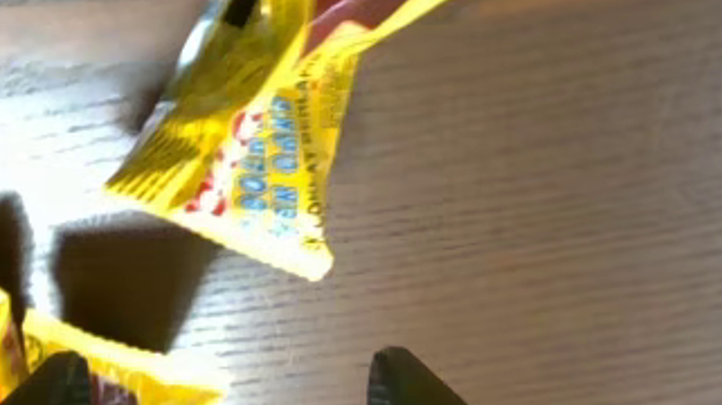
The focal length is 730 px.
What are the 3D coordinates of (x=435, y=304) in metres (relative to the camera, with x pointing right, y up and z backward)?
(0.020, -0.028, -0.217)

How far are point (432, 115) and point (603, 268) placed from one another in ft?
0.235

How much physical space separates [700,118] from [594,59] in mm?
34

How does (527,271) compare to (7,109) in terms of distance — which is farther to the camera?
(527,271)

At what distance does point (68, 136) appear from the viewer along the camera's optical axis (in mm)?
170

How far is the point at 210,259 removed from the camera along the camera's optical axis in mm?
197

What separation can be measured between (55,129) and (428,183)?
0.096 meters

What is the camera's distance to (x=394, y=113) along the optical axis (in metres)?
0.183

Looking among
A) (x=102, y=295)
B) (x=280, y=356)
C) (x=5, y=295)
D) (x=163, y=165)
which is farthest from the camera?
(x=280, y=356)

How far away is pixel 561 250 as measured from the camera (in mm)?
214

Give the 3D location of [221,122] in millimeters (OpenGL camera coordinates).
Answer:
(-28, 16, -142)

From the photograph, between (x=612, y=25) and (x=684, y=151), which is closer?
(x=612, y=25)

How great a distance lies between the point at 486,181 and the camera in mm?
198

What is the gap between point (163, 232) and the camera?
0.622 feet

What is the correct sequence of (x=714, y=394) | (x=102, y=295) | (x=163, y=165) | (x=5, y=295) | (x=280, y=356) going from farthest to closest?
(x=714, y=394), (x=280, y=356), (x=102, y=295), (x=5, y=295), (x=163, y=165)

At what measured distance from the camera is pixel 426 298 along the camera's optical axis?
21.6cm

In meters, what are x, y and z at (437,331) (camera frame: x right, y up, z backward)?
(0.021, -0.037, -0.223)

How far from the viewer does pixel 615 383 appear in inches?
9.66

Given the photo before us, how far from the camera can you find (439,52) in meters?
0.176

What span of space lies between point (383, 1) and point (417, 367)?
72 mm

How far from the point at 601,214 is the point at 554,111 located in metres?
0.036

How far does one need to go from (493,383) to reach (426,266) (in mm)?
51
